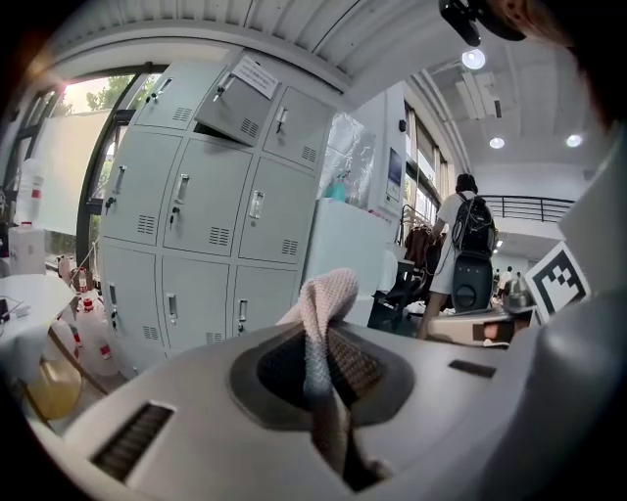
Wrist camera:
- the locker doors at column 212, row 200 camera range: 44.4 centimetres.
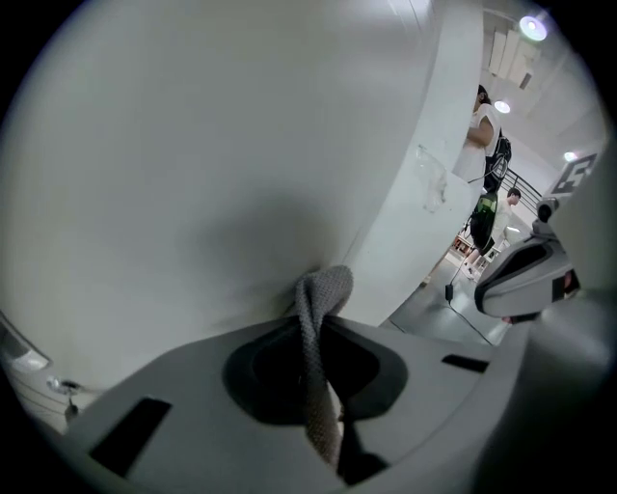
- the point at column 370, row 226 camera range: 14.8 centimetres.
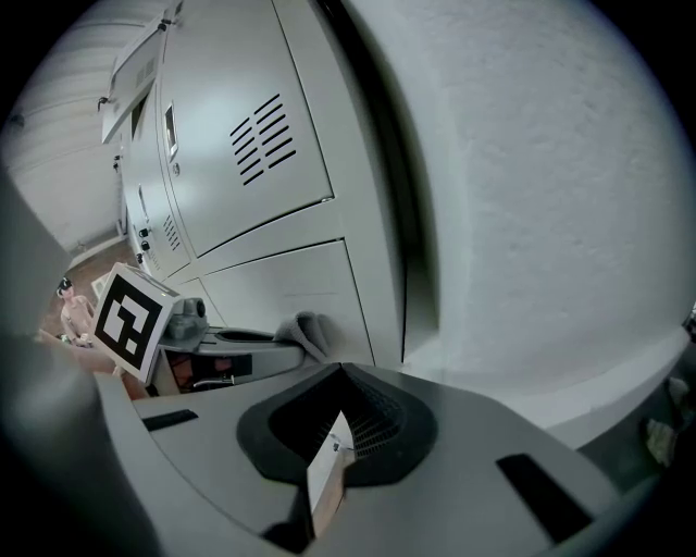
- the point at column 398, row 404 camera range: 5.3 centimetres.
